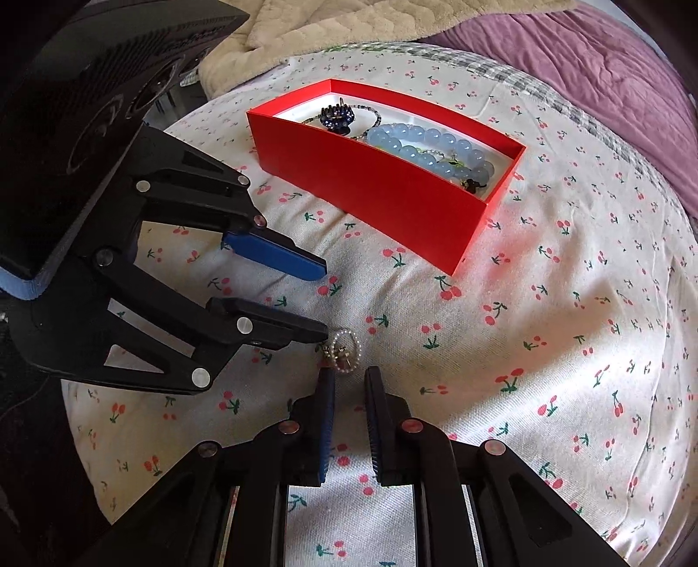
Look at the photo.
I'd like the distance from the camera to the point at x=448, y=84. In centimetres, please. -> Roughly 24.9 centimetres.
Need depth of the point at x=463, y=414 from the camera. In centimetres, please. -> Close to 9.3 centimetres.
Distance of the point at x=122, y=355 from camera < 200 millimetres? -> Yes.
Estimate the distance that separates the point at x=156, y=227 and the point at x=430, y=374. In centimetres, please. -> Roughly 22.5 centimetres in a straight line.
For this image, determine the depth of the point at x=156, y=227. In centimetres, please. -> Its depth is about 17.2 centimetres.
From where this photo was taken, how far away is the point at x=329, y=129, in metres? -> 0.159 metres, roughly.
